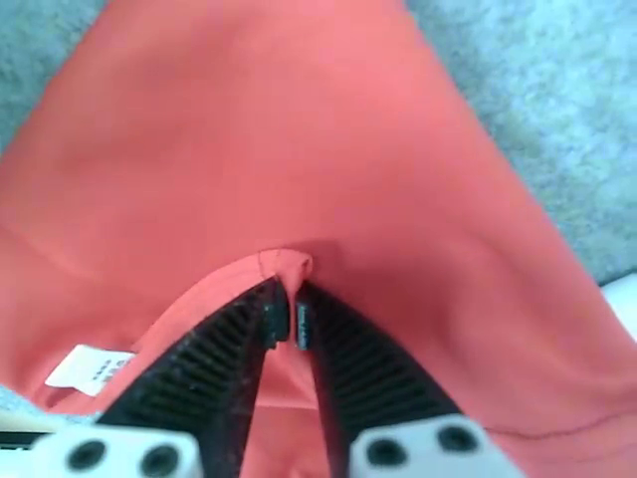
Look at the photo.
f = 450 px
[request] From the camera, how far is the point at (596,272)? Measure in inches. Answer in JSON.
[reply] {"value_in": 5.1}
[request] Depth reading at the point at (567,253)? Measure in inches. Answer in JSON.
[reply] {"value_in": 4.4}
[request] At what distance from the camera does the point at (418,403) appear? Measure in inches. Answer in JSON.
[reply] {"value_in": 3.5}
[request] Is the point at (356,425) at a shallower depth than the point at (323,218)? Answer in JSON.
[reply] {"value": true}
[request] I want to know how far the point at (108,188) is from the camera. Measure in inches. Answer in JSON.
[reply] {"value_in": 4.7}
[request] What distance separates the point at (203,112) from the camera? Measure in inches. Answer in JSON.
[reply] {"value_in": 4.2}
